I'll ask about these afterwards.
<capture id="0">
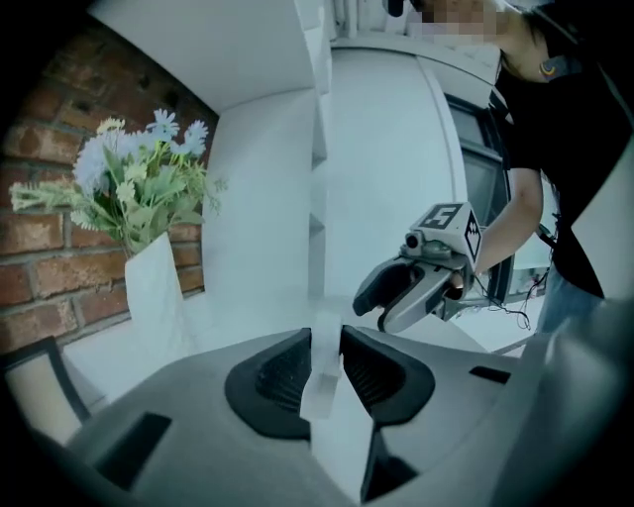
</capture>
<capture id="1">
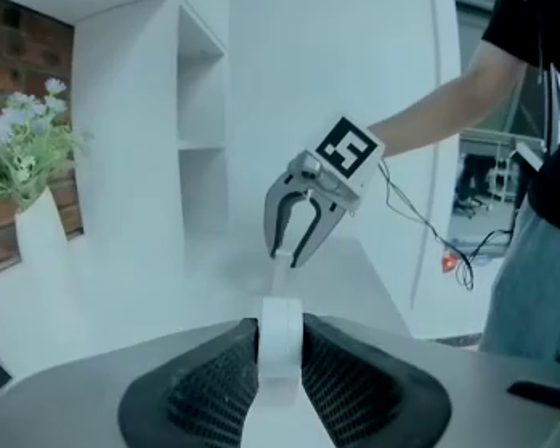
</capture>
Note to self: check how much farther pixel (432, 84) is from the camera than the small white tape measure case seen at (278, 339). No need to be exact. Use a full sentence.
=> Compared with the small white tape measure case seen at (278, 339), pixel (432, 84) is farther from the lens by 653 mm.
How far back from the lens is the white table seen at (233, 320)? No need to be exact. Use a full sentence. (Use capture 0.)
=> The white table seen at (233, 320) is at a depth of 265 mm.
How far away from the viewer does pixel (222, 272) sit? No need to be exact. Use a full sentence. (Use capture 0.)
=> Pixel (222, 272) appears at a camera distance of 259 mm.
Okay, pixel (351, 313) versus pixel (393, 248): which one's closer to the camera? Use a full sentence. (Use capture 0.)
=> Between pixel (351, 313) and pixel (393, 248), the one that comes first in depth is pixel (351, 313).
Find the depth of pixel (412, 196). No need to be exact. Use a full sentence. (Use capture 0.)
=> The distance from the camera to pixel (412, 196) comes out to 473 mm.
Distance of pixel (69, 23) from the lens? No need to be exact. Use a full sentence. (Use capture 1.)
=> The distance from the camera to pixel (69, 23) is 269 mm.
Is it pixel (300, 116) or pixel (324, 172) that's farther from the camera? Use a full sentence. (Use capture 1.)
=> Checking pixel (300, 116) against pixel (324, 172), the farther from the camera turns out to be pixel (300, 116).
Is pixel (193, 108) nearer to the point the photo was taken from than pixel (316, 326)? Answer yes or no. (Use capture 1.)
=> no
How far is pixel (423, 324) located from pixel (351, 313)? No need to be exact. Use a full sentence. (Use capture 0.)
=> Measured in 3D, the distance from pixel (423, 324) to pixel (351, 313) is 188 mm.
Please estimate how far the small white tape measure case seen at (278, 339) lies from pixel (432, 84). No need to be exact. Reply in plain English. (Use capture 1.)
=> Straight-line distance, the small white tape measure case seen at (278, 339) to pixel (432, 84): 1054 mm.
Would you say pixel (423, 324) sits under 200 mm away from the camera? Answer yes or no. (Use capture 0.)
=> no
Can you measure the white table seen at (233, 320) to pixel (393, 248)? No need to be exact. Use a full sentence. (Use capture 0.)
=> From the white table seen at (233, 320) to pixel (393, 248) it is 507 mm.
